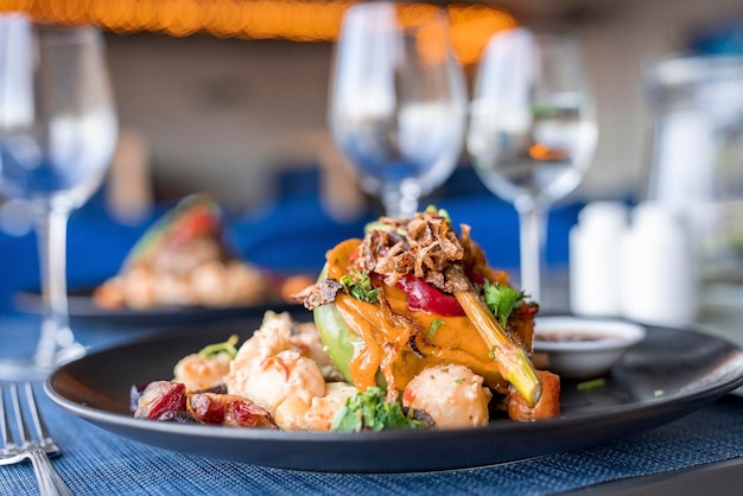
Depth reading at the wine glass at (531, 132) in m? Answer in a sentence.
It's 0.834 metres away.

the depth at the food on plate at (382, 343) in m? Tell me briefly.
0.582 metres from the camera.

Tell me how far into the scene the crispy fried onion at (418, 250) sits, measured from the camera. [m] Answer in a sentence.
That's 0.598 metres.

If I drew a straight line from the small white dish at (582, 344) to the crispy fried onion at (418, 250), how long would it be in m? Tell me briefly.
Around 0.107 metres.

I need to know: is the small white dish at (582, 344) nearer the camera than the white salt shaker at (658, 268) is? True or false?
True.

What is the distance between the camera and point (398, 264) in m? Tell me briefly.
Around 0.595 metres.

